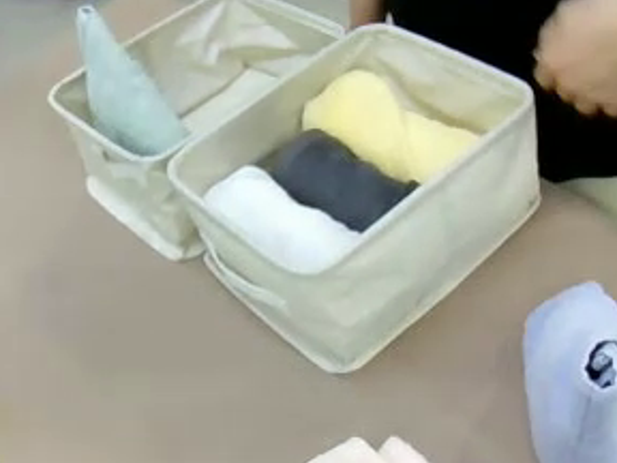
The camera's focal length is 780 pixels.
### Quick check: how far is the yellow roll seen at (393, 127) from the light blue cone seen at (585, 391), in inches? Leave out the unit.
14.8

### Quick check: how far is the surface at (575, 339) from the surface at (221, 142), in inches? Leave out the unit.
15.6

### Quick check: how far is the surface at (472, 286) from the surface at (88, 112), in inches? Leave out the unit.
18.8

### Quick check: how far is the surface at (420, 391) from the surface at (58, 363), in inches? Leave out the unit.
14.2

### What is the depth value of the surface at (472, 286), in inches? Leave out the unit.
27.7

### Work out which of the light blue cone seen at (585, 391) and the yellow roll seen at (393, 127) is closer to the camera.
light blue cone

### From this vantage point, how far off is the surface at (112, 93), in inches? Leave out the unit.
31.4

